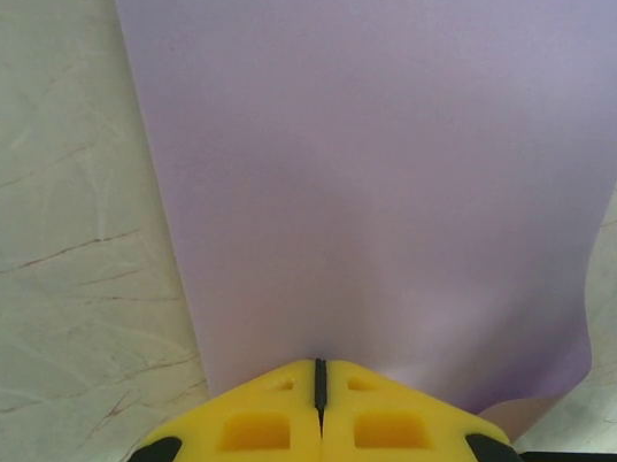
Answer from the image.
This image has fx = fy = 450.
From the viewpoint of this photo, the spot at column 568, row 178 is 4.0 in away.
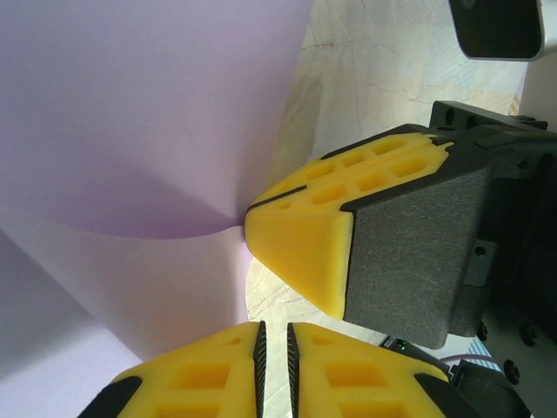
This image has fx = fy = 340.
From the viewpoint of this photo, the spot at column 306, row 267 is 3.9 in away.
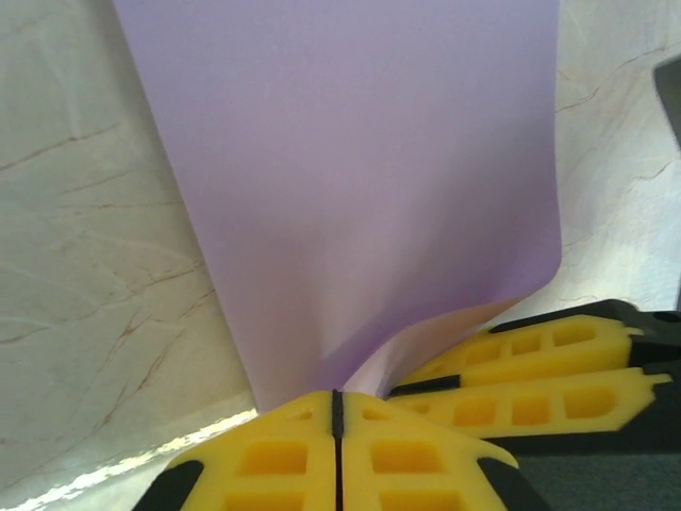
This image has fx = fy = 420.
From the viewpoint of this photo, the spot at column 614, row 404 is 3.2 in away.
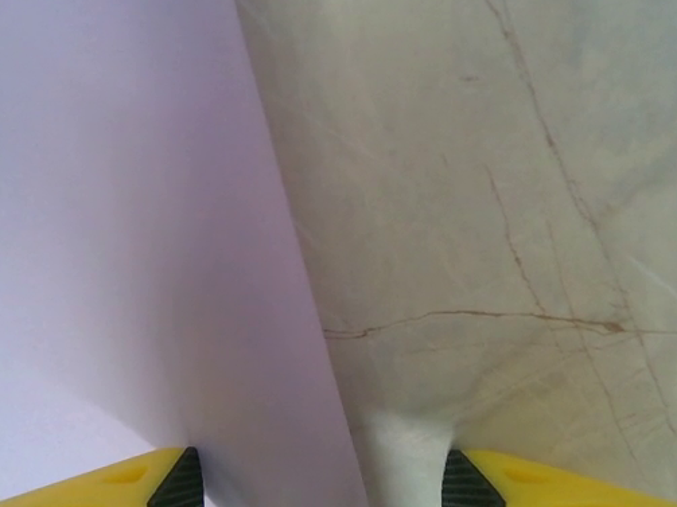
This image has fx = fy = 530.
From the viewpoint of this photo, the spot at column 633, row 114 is 2.6 in away.
